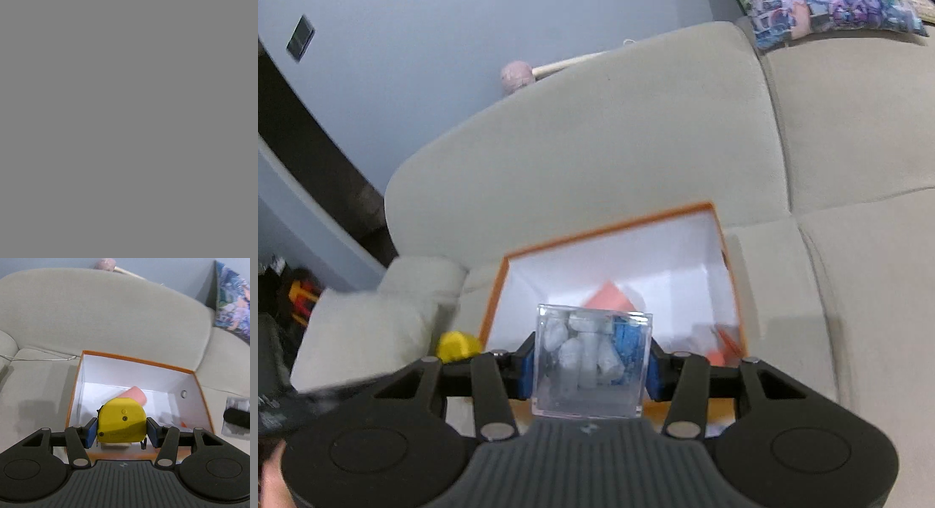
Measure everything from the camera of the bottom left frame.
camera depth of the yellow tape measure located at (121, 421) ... 14.4 cm
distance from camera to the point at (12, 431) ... 26.2 cm
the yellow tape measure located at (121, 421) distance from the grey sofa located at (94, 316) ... 38.1 cm
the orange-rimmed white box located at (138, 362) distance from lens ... 32.9 cm
